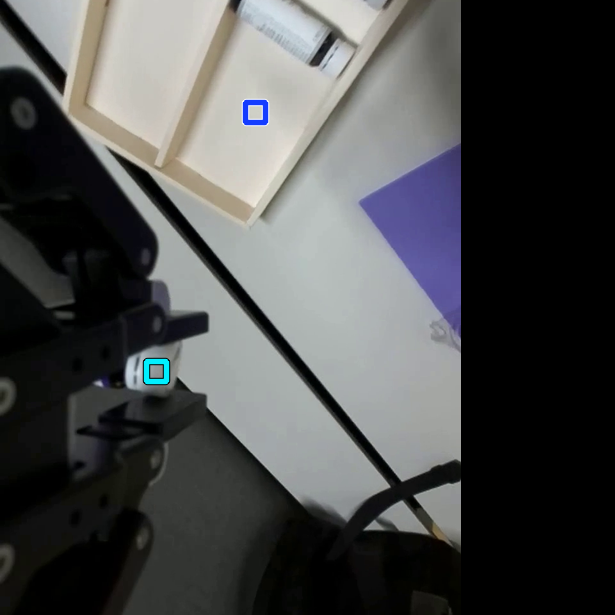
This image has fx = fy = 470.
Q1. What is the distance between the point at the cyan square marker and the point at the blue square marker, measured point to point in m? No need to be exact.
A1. 0.25 m

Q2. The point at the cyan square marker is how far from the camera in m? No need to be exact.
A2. 0.16 m

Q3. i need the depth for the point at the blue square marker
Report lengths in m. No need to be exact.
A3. 0.34 m

